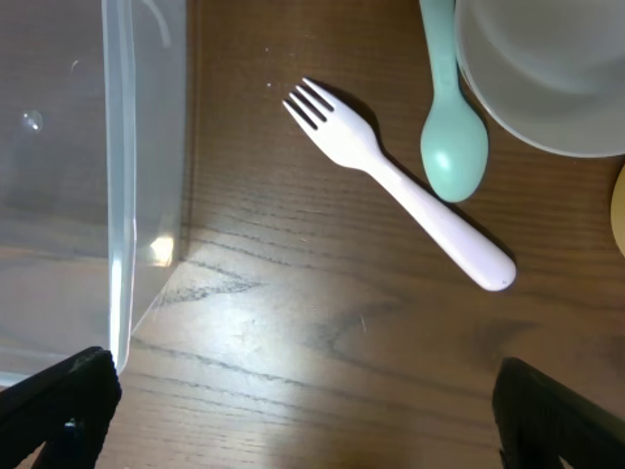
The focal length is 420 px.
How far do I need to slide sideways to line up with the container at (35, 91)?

Left by 0.145 m.

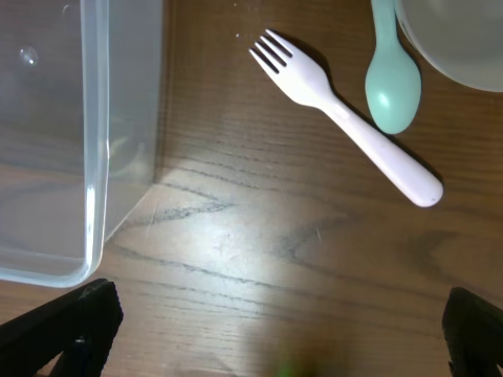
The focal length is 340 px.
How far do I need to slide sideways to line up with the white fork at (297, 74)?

Right by 0.011 m.

